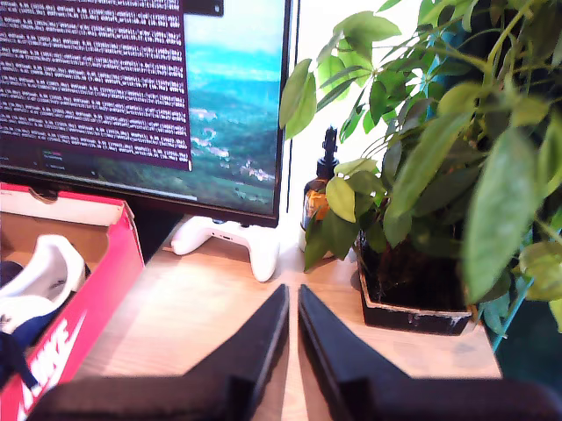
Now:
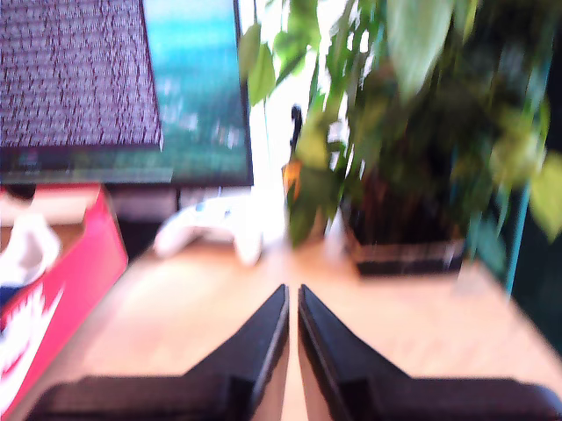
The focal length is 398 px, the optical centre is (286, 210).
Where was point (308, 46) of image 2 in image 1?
[355, 79]
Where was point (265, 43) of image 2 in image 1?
[311, 73]
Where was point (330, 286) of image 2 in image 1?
hidden
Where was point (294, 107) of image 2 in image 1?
[330, 128]
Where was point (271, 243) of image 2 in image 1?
[285, 258]
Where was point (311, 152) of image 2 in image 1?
[340, 201]
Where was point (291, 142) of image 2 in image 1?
[318, 163]
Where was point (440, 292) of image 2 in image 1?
[441, 347]
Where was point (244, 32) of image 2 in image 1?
[290, 72]
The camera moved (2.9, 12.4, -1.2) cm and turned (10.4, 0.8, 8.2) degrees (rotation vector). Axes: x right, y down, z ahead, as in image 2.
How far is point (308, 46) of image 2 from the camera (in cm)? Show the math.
Same point in image 1: (355, 79)
Lens distortion: small
Corrected for the turn = (355, 79) rotated by (-10.4, -0.8, -8.2) degrees = (333, 148)
Disparity in y = 148 - 46 = 102 px
Pixels from centre = 148 - 210 = -62 px
Depth = (focal length · move down - pixels from centre · move ahead) / disparity = (398 · 12.4 - (-62) · (-1.2)) / 102 = (4935.2 - 74.4) / 102 = 4860.8 / 102 = 47.7 cm
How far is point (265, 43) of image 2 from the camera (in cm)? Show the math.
Same point in image 1: (311, 73)
Lens distortion: small
Corrected for the turn = (311, 73) rotated by (-10.4, -0.8, -8.2) degrees = (291, 148)
Disparity in y = 148 - 43 = 105 px
Pixels from centre = 148 - 210 = -62 px
Depth = (focal length · move down - pixels from centre · move ahead) / disparity = (398 · 12.4 - (-62) · (-1.2)) / 105 = (4935.2 - 74.4) / 105 = 4860.8 / 105 = 46.3 cm
